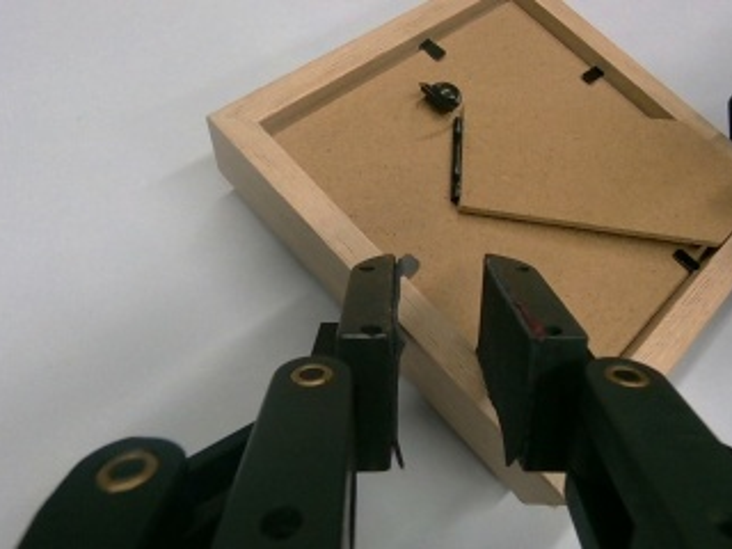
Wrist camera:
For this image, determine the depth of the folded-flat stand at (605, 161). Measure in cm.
13.5 centimetres

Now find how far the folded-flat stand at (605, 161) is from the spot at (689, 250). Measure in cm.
3.3 centimetres

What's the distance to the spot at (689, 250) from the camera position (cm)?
12.7 centimetres

